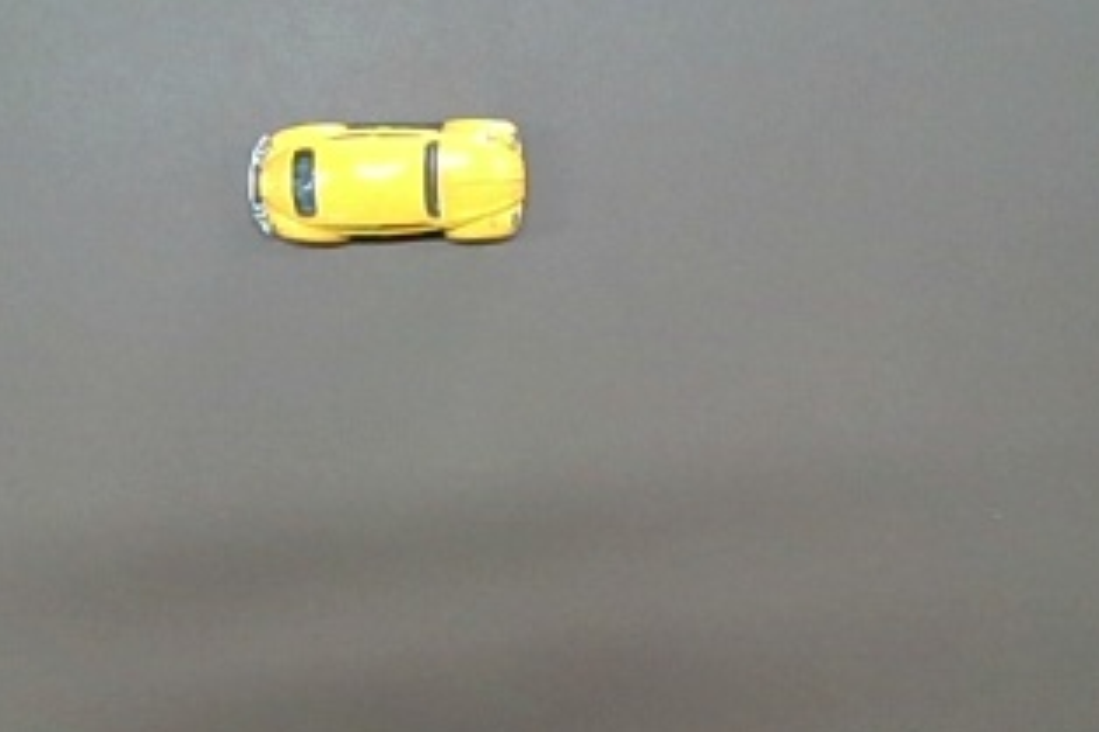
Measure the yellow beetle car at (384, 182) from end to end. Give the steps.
Real span ≈ 10.9 cm
Endpoints: (249, 185), (522, 179)
Span in the image = √((522 − 249)² + (185 − 179)²) = 273 px
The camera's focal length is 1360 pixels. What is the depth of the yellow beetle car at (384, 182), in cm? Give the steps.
Depth = focal length × real span ÷ span in the image = 1360 × 10.9 ÷ 273 = 54.3 cm
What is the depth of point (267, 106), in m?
0.550
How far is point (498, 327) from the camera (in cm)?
56.9
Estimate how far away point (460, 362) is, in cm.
57.2
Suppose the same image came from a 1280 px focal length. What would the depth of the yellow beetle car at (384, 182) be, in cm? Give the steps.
Depth = focal length × real span ÷ span in the image = 1280 × 10.9 ÷ 273 = 51.1 cm
